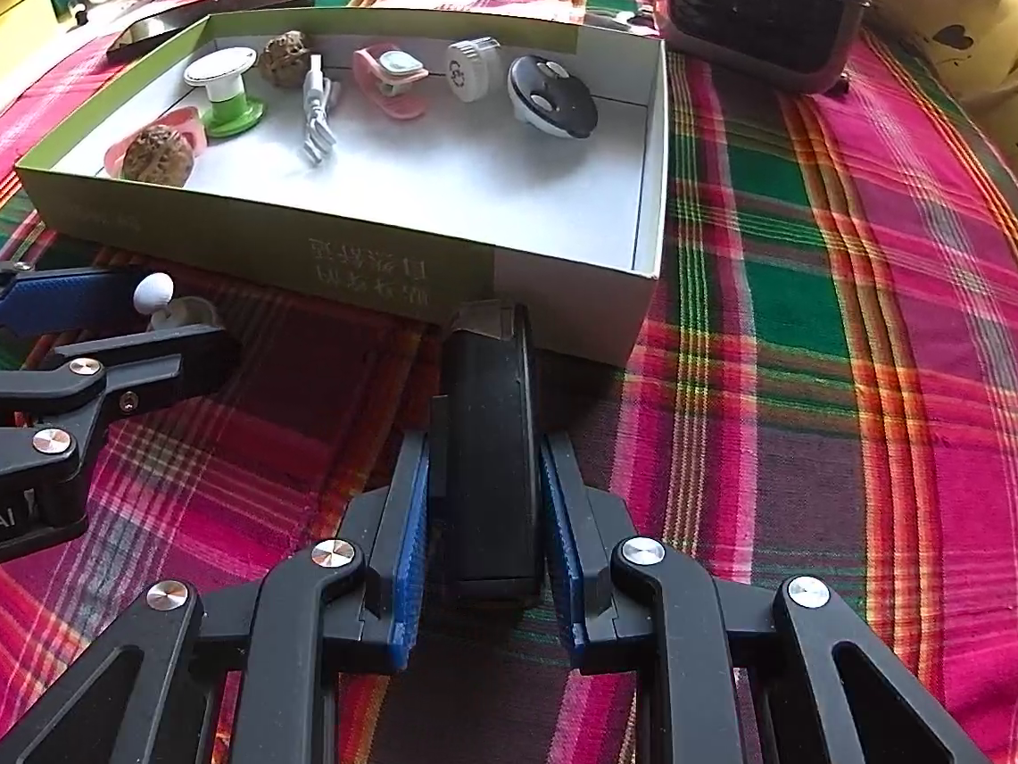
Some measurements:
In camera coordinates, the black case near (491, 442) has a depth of 10.3 centimeters.
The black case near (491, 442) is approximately 2.1 centimeters in width.
